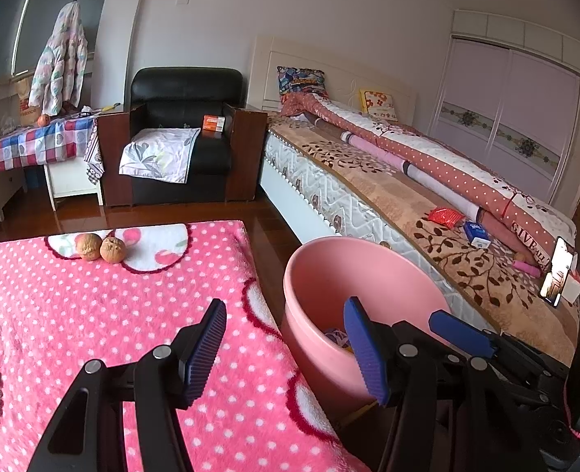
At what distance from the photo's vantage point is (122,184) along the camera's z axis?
44.21 inches

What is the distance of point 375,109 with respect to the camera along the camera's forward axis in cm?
192.5

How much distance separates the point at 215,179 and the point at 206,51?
1.079 metres

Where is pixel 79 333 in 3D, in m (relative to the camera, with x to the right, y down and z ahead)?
(-0.217, 0.101, 0.178)

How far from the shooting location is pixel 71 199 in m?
1.162

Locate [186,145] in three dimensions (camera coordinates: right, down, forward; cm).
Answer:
(-52.8, -46.3, 115.9)

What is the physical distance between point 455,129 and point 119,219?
3.268 metres

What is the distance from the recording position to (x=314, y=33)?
1565 millimetres

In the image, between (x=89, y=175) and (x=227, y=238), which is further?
(x=89, y=175)

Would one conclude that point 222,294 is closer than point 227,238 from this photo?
Yes

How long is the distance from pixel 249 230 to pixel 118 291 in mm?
1028

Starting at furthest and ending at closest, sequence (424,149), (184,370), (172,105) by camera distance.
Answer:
(172,105), (424,149), (184,370)

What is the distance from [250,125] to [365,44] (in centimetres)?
154.9

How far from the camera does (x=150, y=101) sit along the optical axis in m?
1.330

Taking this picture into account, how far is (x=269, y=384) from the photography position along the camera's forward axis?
194 millimetres

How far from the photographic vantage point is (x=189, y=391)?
62 millimetres

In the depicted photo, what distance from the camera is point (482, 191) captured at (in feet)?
1.768

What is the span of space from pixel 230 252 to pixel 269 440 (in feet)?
0.771

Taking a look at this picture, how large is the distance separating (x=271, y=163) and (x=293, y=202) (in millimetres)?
332

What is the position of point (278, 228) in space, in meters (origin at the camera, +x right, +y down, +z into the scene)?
(-0.060, -0.041, 1.325)

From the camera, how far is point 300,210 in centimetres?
107.3

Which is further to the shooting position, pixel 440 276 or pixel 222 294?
pixel 440 276

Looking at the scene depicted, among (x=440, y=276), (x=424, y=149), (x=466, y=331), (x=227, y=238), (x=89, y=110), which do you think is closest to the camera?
(x=466, y=331)
